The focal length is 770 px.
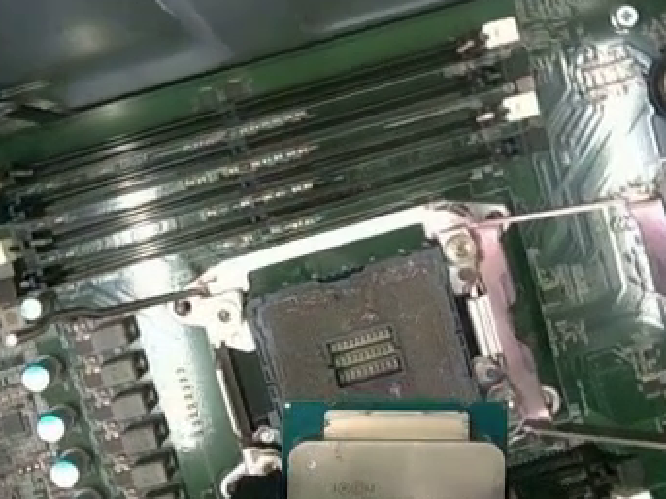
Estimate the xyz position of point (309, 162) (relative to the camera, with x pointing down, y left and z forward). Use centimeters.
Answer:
(-2.6, 0.7, 22.3)

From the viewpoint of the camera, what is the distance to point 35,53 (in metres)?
0.170

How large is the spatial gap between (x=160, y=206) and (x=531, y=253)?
0.110 metres

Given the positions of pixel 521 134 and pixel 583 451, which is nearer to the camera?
pixel 521 134

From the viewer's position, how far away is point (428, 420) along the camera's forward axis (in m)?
0.151

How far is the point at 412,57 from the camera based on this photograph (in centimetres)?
21.8

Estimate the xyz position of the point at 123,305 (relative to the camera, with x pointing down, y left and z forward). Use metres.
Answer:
(0.016, 0.062, 0.228)

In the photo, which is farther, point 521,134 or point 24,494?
point 24,494

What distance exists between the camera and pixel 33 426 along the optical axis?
0.234 meters

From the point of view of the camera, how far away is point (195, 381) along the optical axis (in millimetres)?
230

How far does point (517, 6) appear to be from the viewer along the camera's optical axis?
0.220m

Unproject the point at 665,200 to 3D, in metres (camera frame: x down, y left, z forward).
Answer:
(-0.014, -0.098, 0.224)

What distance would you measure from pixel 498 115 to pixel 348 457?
0.109 meters

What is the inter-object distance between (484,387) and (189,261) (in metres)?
0.094

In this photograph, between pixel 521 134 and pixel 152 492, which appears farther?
pixel 152 492

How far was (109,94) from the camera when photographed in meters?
0.224

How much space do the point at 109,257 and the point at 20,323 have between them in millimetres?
32

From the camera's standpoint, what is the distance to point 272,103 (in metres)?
0.222

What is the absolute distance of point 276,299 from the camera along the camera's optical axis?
0.737ft

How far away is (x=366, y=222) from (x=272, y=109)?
0.139ft

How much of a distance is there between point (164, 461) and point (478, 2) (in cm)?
16.2
